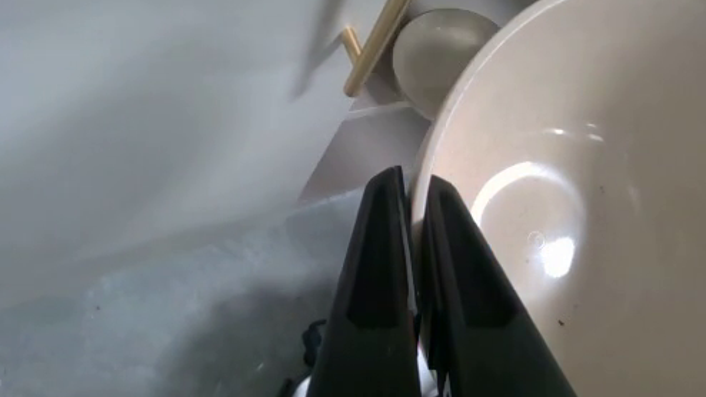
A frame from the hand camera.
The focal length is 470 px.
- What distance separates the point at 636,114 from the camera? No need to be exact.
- About 17 centimetres from the camera.
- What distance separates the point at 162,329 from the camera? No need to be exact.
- About 71 centimetres from the camera.
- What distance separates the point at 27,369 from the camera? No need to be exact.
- About 64 centimetres from the camera.
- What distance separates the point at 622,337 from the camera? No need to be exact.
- About 17 centimetres from the camera.
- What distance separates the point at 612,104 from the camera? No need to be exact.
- About 17 centimetres from the camera.
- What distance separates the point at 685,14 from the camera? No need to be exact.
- About 14 centimetres from the camera.
